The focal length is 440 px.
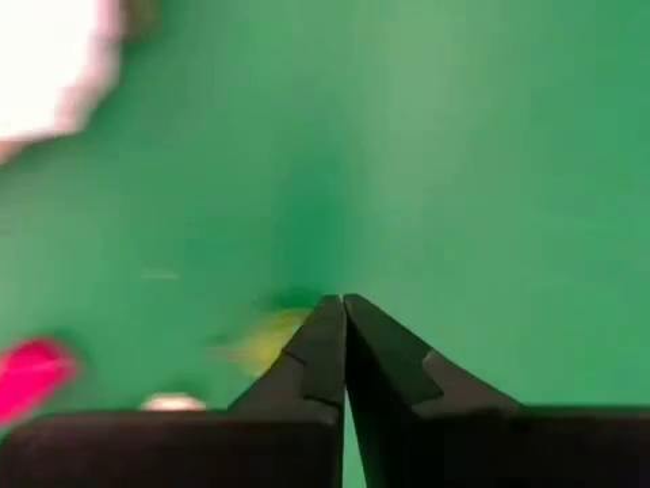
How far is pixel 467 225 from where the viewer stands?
0.582ft

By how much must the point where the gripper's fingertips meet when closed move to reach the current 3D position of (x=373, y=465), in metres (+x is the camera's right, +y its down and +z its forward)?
(0.007, 0.021, -0.030)

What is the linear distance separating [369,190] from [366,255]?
0.026m

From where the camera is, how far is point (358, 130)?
171 millimetres

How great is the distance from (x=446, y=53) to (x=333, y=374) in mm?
144

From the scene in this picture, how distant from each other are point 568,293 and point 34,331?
22.1 cm

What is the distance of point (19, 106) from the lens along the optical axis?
0.142 metres

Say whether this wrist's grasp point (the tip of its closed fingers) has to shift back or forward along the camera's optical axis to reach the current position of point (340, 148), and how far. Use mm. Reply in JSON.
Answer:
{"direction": "forward", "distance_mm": 62}

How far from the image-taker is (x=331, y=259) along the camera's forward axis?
6.97 inches

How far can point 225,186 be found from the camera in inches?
6.77

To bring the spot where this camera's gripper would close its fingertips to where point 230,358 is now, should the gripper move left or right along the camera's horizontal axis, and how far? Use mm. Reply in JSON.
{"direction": "left", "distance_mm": 41}

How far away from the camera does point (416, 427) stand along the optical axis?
0.189ft

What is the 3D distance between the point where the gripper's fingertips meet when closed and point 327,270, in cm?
6.8

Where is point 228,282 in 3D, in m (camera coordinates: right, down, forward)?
(-0.040, 0.016, 0.177)

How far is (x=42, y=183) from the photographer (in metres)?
0.169

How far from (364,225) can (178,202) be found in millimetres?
75

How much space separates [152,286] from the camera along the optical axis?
0.176m

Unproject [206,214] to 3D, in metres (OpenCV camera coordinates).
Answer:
(-0.048, -0.012, 0.173)

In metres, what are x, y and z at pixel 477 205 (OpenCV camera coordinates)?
(0.059, -0.015, 0.176)

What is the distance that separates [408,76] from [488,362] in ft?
0.389

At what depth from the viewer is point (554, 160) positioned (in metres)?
0.175

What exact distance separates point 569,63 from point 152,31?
15.8cm
